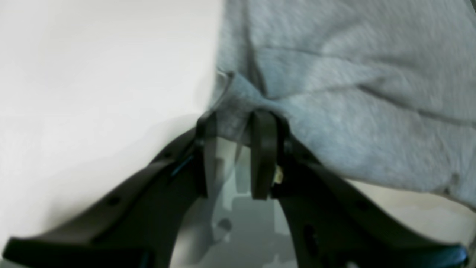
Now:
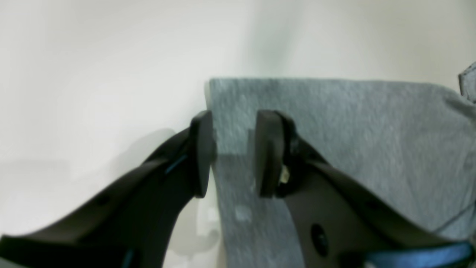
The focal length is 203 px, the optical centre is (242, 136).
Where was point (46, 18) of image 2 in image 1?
out of view
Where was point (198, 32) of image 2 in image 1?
out of view
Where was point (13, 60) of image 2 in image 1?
out of view
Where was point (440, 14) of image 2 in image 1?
out of view
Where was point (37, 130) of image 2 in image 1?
out of view
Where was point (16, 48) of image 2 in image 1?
out of view
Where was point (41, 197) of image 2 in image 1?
out of view
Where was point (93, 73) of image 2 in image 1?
out of view
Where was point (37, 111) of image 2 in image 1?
out of view
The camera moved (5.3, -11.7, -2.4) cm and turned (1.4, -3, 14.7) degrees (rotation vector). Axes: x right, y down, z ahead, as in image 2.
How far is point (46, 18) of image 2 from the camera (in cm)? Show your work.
In image 1: out of view, so can't triangulate
Estimated depth ≈ 13.2 cm
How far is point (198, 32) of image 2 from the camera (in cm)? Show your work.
In image 1: out of view, so can't triangulate
Estimated depth ≈ 16.7 cm
